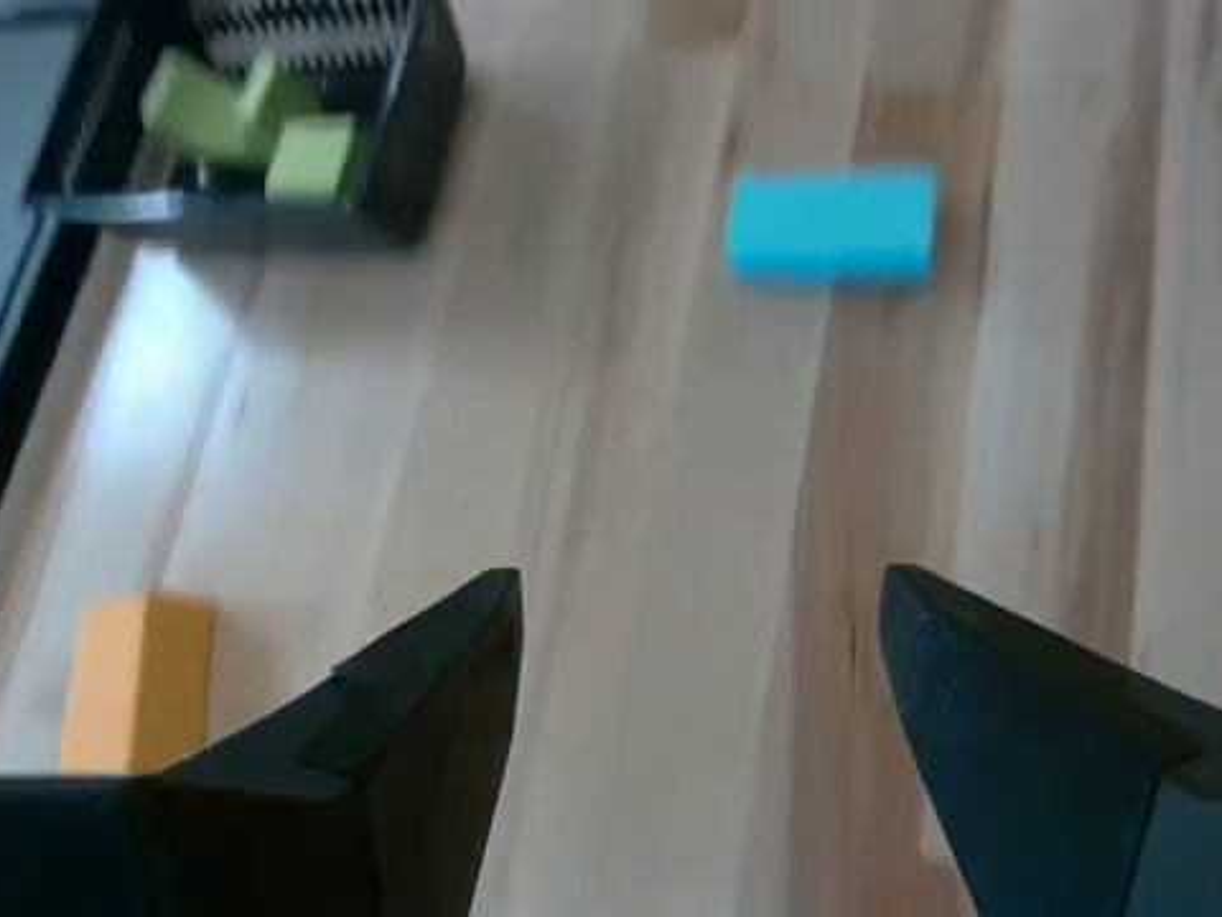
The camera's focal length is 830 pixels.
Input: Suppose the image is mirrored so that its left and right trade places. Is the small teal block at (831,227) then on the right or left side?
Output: Left.
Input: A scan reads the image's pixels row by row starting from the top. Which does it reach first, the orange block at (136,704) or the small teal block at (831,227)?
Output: The small teal block.
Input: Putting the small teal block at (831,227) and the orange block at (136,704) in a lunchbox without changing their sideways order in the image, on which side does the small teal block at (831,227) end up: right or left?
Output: Right.
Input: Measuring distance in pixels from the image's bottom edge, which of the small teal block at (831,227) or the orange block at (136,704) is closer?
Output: The orange block.
